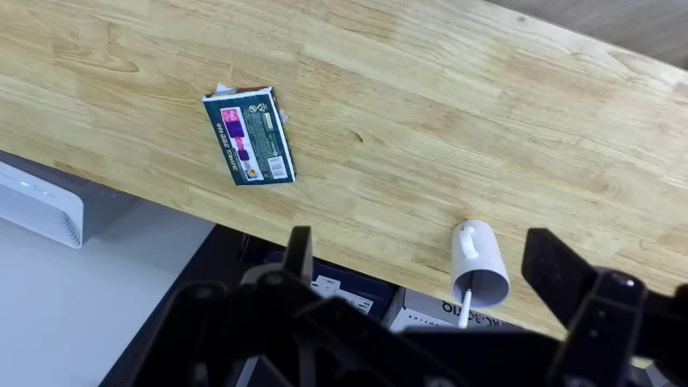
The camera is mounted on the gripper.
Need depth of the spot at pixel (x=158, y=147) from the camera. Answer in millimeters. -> 699
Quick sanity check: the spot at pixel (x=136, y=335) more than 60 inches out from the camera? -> no
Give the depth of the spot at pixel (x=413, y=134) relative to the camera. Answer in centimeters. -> 60.3
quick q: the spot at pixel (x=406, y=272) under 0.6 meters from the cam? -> no
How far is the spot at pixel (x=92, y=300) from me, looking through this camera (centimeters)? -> 117.7
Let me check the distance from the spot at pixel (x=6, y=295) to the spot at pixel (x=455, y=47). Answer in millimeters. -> 1335
